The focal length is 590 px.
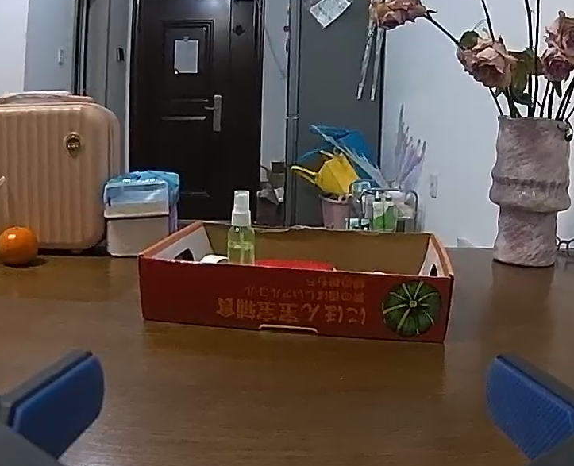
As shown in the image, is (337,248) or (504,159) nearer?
(337,248)

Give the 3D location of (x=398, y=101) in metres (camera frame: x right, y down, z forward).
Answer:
(0.572, -0.678, 2.961)

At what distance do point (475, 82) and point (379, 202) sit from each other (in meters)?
0.705

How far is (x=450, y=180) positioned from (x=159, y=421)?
1.822 meters

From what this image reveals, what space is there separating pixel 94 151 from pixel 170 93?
4.407 metres

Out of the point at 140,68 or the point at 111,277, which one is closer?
the point at 111,277

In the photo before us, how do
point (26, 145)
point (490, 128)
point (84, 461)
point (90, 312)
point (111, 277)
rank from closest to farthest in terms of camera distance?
point (84, 461)
point (90, 312)
point (111, 277)
point (26, 145)
point (490, 128)

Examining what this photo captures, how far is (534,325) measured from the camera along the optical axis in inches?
24.87

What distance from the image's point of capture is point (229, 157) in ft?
17.051

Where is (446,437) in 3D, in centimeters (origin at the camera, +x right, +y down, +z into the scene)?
(11.4, 14.8, 39.7)

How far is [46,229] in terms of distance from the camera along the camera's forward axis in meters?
0.881

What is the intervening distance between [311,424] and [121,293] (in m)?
0.375

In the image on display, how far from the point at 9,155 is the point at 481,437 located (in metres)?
0.784

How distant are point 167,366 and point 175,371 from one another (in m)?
0.013

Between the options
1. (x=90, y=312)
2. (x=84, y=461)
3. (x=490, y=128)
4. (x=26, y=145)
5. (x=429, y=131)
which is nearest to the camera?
(x=84, y=461)

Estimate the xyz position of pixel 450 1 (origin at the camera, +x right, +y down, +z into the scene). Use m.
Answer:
(0.603, -0.856, 2.011)

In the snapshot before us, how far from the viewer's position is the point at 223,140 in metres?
5.165

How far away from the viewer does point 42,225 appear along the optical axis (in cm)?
87.9

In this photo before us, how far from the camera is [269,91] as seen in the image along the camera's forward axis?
509.1 cm

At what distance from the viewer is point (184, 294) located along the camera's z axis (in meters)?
0.610

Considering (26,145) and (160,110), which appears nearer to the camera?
(26,145)

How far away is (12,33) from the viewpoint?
2.810 m

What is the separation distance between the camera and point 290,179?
11.703 ft
